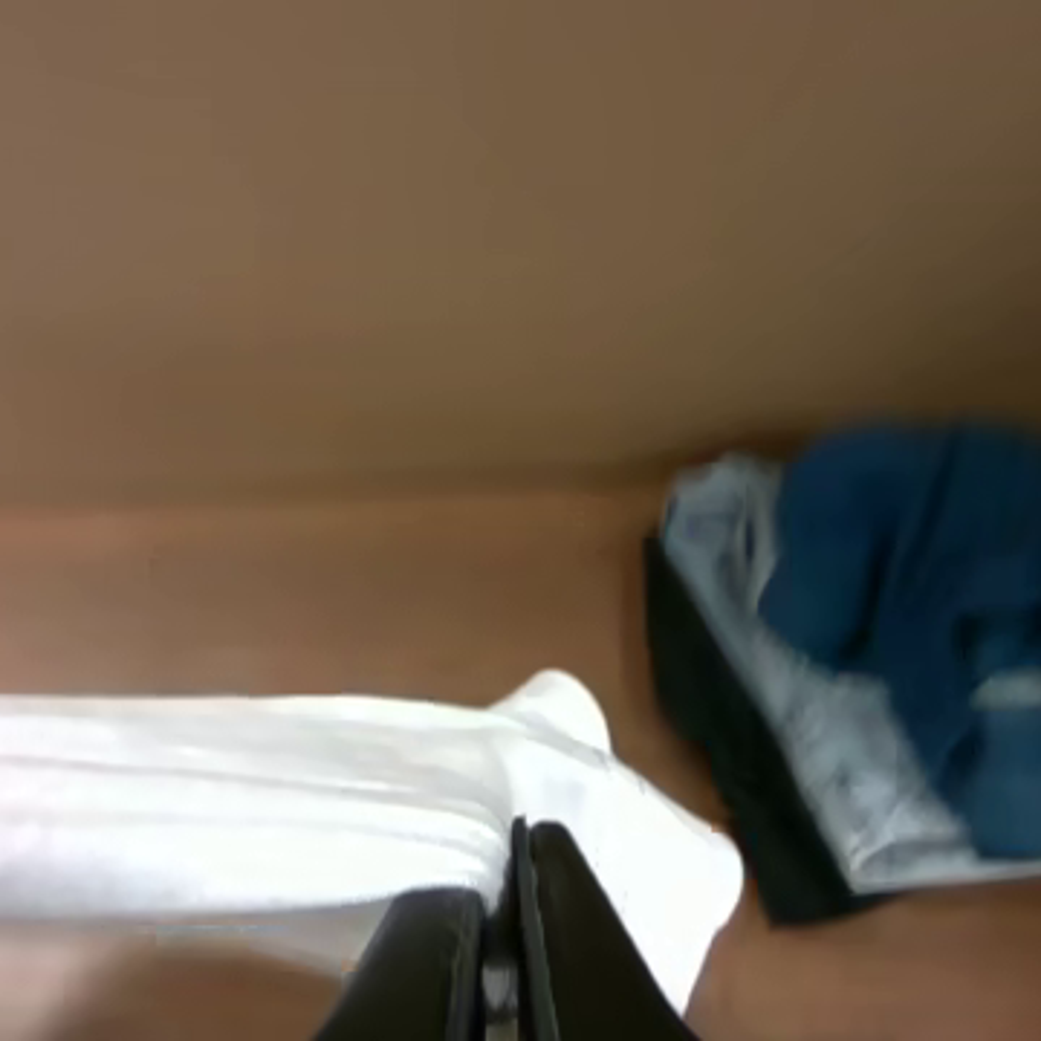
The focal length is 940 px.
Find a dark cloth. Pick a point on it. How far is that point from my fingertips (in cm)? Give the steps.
Where the fingertips would meet: at (515, 862), depth ~ 9.5 cm
Dark cloth: at (805, 894), depth ~ 50.7 cm
Ahead = object depth - fingertip depth = 50.7 - 9.5 = 41.2 cm
Right of the fingertips ~ 15.7 cm
Down from the fingertips ~ 17.0 cm
Total distance = sqrt(ahead**2 + right**2 + down**2) = sqrt(41.2**2 + 15.7**2 + 17.0**2) = 47.3 cm
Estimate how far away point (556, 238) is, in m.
0.534
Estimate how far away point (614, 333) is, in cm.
59.8
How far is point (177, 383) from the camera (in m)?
0.636
